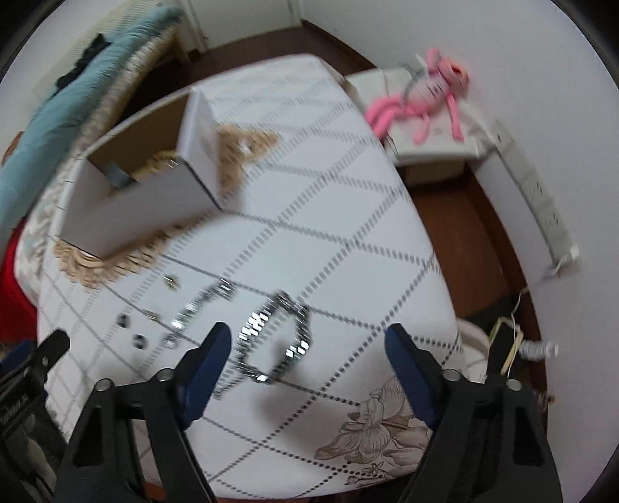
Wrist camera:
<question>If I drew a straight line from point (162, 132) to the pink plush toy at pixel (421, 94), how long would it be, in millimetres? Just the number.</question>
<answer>648</answer>
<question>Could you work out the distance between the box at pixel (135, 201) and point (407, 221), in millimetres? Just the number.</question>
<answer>220</answer>
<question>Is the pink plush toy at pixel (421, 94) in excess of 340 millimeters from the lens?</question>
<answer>Yes</answer>
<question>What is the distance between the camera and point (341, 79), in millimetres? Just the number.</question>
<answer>357</answer>
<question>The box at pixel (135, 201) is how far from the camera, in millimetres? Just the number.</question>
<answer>150</answer>
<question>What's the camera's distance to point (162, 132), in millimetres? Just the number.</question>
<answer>202</answer>
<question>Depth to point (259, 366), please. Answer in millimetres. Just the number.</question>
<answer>155</answer>
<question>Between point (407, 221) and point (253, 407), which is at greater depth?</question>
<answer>point (407, 221)</answer>
